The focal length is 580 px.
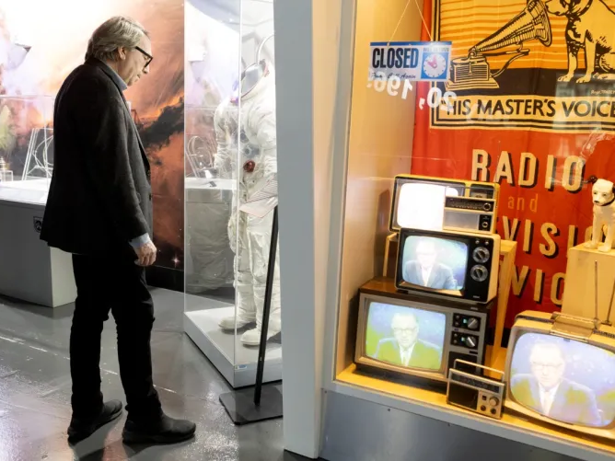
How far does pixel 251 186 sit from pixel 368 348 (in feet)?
3.68

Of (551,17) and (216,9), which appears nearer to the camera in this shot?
(551,17)

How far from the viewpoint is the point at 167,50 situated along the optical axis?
467 centimetres

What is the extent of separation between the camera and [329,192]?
2354mm

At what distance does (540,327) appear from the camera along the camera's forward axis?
214cm

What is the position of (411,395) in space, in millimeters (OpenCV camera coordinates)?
(428, 675, 2368)

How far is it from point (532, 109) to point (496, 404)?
1.23 m

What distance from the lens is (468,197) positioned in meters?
2.38

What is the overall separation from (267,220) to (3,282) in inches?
107

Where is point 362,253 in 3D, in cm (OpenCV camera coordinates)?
(24, 10, 259)

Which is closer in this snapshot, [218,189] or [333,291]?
[333,291]

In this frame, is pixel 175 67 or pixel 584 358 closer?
pixel 584 358

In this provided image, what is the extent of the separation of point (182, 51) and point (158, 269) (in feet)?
5.98

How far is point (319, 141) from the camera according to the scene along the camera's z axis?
222cm

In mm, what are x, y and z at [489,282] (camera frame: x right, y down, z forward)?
(714, 206, 2266)

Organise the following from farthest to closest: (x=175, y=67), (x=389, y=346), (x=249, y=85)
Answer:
(x=175, y=67)
(x=249, y=85)
(x=389, y=346)

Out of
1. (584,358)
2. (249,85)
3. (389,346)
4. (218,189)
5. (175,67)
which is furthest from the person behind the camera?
(175,67)

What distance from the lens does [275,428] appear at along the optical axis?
2766 mm

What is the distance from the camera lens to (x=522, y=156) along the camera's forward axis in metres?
2.55

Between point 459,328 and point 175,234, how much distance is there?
123 inches

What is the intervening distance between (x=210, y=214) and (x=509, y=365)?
7.14 feet

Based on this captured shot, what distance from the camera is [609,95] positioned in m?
2.24

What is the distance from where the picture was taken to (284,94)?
2.19 m
